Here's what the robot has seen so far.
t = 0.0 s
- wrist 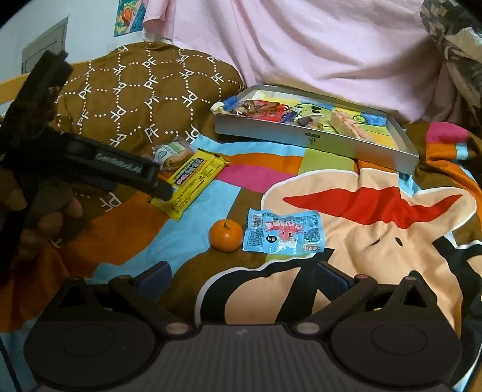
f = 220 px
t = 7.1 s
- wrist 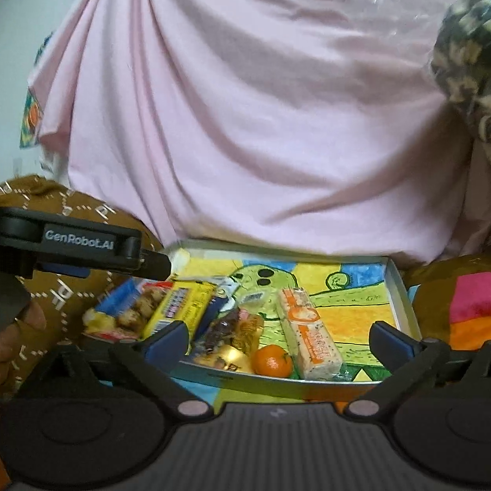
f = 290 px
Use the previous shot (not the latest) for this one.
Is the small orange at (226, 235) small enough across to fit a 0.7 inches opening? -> No.
